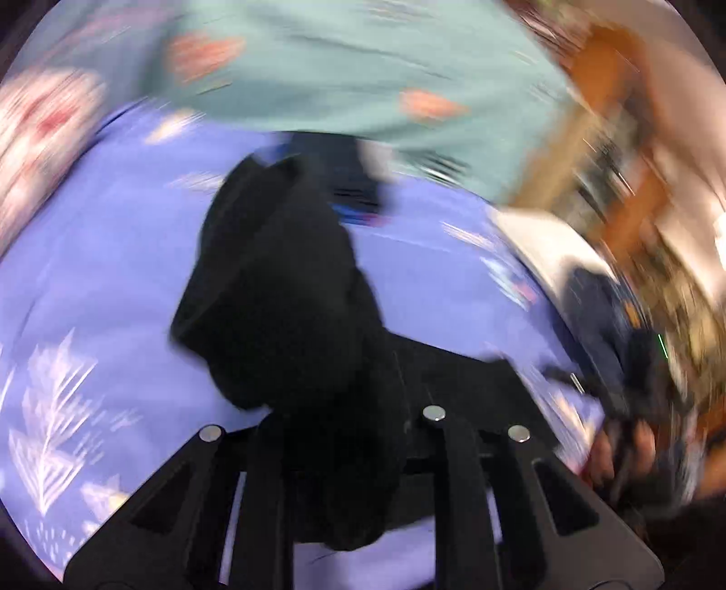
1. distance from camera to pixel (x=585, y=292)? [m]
0.554 m.
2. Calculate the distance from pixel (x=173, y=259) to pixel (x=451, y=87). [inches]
29.6 in.
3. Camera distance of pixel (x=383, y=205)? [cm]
49.0 cm.
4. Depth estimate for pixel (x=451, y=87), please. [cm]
57.8 cm.
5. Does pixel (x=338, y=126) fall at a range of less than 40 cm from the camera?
No.
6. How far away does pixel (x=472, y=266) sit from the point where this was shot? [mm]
615 mm.
